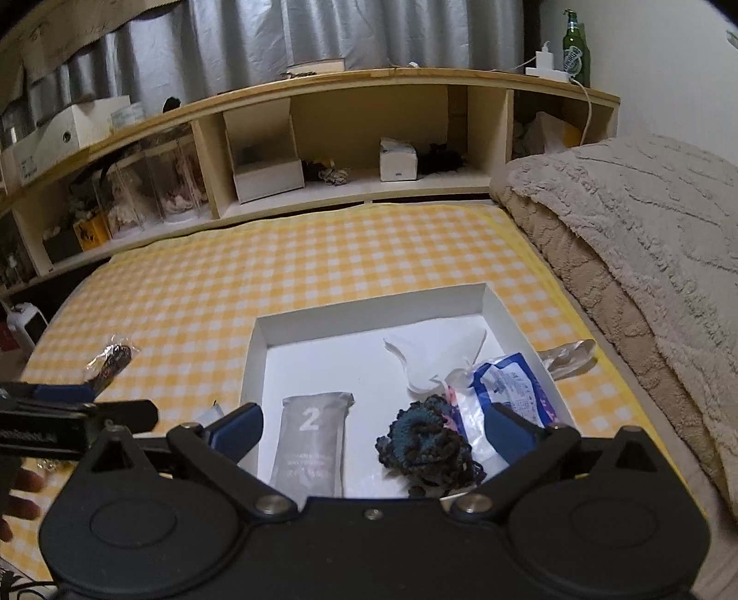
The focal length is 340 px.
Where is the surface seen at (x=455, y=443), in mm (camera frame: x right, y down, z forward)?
(67, 104, 271)

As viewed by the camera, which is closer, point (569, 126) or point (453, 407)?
point (453, 407)

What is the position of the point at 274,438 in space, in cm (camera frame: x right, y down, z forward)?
(-11.3, 13.0, 34.8)

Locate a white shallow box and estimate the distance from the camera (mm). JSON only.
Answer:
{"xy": [369, 304], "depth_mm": 447}

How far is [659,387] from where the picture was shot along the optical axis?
1.056 feet

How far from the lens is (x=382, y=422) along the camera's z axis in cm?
35.7

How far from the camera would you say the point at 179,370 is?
1.407 feet

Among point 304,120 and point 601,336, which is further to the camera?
point 304,120

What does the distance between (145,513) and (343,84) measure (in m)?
0.733

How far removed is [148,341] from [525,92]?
1133 mm

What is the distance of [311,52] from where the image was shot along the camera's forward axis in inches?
29.16

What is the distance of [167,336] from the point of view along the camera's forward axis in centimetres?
47.6

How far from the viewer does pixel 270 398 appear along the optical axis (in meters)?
0.390

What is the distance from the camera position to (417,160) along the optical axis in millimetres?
765

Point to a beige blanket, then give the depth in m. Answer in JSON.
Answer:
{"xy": [637, 239], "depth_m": 0.367}

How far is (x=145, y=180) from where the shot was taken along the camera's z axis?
72.6 cm

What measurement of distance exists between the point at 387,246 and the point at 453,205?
22.5 cm

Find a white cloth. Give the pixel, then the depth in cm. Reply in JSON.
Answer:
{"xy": [441, 358], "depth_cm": 39.6}

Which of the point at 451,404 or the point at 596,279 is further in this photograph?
the point at 596,279

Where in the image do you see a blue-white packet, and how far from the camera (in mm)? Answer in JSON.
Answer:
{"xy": [512, 388], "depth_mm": 305}

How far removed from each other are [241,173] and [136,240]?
328 millimetres

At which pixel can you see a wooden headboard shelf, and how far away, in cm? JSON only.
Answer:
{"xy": [369, 134], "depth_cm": 86.2}

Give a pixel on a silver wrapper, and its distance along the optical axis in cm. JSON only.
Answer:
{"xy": [569, 352], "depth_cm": 39.2}
